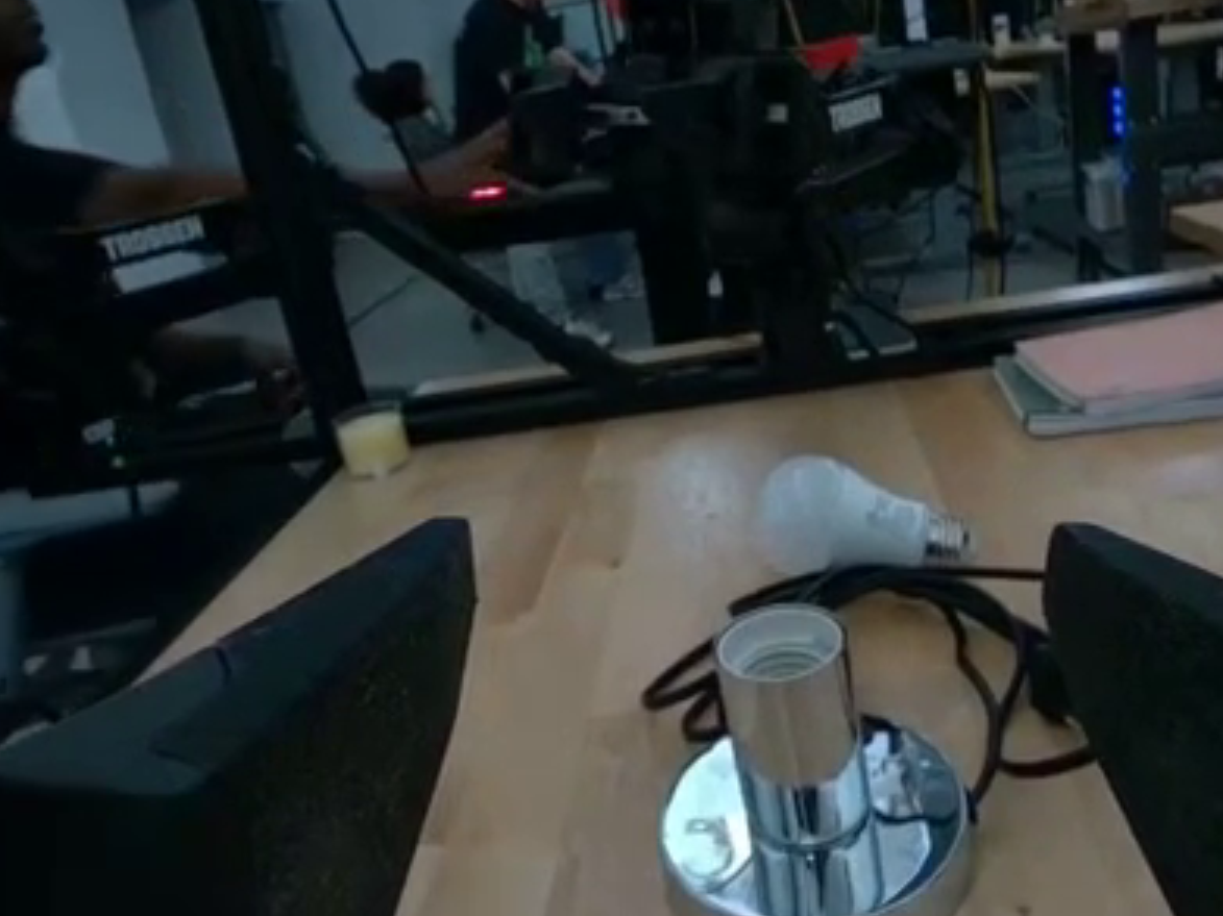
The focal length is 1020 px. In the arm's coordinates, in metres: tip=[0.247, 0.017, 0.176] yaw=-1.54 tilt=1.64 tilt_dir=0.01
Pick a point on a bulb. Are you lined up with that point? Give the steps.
Bulb: at (833, 523)
Going straight down, the gripper lands: below the image
Offset right in the image ≈ 0.045 m
Offset up in the image ≈ 0.331 m
Image right, in the arm's axes = (cos(yaw), sin(yaw)) = (cos(-1.54), sin(-1.54)) = (0.031, -1.000)
Image up, in the arm's axes = (-sin(yaw), cos(yaw)) = (1.000, 0.031)
Move = offset right × image right + offset up × image up = 0.045 × (0.031, -1.000) + 0.331 × (1.000, 0.031) = (0.332, -0.035) m
New position = tip + move = (0.247, 0.017) + (0.332, -0.035) = (0.579, -0.018) m
Length of the move = √(0.332² + (-0.035)²) = 0.334 m
Lined up (within 0.02 m)? 0.334 ≥ 0.02, so no
